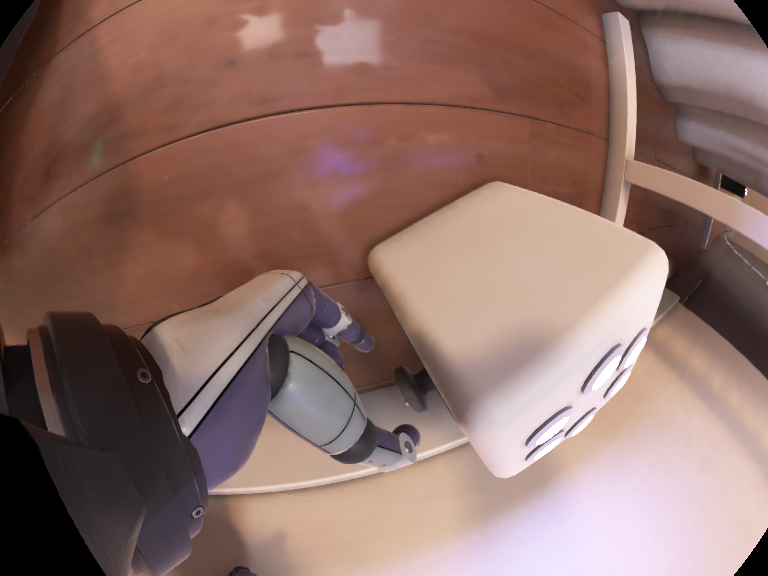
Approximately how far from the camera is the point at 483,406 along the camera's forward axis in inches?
3.36

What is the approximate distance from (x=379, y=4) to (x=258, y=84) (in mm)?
108

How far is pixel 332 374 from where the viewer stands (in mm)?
84

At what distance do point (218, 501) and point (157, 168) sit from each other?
31.0 cm

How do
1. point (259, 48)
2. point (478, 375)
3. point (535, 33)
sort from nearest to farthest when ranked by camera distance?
point (478, 375), point (259, 48), point (535, 33)

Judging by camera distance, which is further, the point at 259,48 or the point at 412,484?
the point at 412,484

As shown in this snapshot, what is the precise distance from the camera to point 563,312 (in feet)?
0.307

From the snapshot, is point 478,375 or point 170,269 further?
point 170,269

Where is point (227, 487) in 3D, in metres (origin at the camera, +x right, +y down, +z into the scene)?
(-0.156, 0.199, 0.189)

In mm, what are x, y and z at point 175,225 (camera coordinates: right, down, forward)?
(-158, -47, 162)

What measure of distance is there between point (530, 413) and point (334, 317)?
0.112 meters

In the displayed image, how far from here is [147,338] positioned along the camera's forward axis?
2.00 inches

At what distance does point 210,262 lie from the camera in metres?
0.185

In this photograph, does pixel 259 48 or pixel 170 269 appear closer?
pixel 259 48

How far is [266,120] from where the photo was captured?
0.492ft

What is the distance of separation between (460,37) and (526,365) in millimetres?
238

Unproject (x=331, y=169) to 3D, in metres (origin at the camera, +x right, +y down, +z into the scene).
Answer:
(-0.038, -0.085, 0.181)

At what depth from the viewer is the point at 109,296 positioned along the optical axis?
16.1 centimetres

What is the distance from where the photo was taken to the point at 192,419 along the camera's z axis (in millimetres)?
42

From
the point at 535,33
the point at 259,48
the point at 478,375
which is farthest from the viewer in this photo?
the point at 535,33

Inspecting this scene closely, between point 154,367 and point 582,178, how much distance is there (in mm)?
384

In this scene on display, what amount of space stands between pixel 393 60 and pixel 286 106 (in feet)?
0.277

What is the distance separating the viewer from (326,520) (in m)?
0.182
